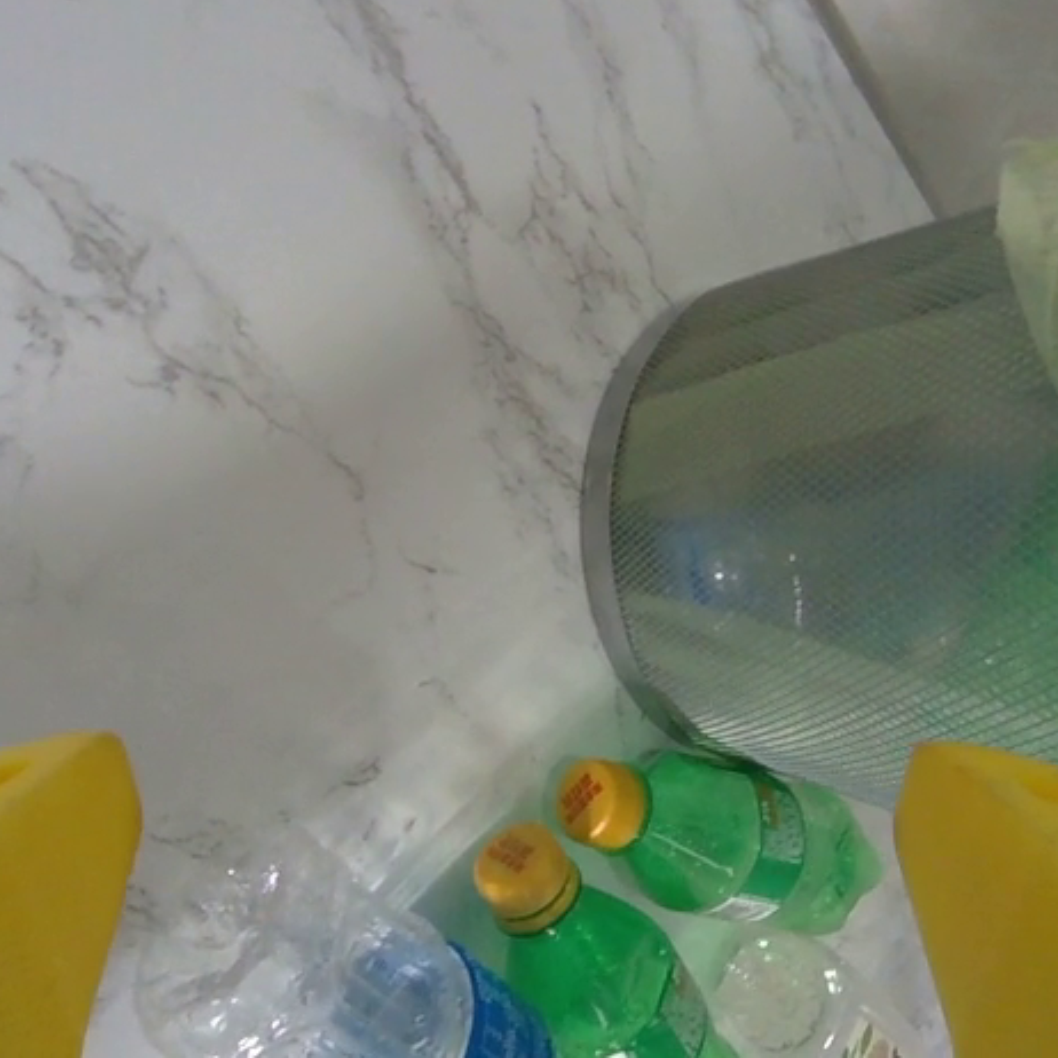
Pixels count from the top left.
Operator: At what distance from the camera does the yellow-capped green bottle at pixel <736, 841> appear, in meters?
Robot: 0.322 meters.
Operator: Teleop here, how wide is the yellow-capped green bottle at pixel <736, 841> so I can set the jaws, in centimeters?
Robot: 5.4 centimeters.
